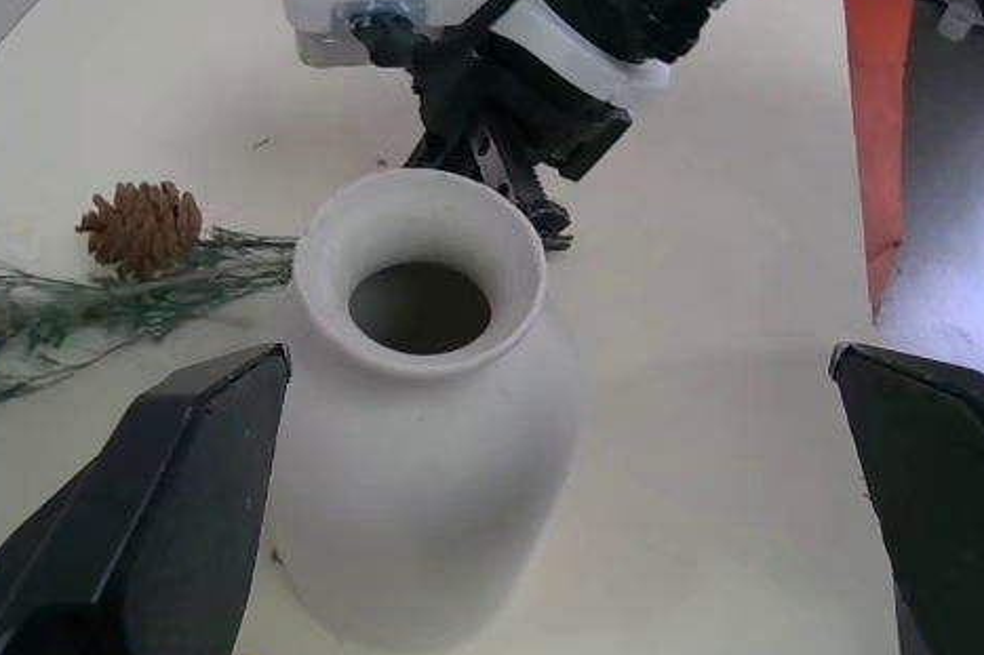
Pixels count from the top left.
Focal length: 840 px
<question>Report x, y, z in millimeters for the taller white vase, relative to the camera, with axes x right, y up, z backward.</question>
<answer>(-7, -15, -157)</answer>
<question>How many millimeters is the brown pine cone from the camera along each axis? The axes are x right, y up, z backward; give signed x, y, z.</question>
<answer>(-124, 27, -308)</answer>
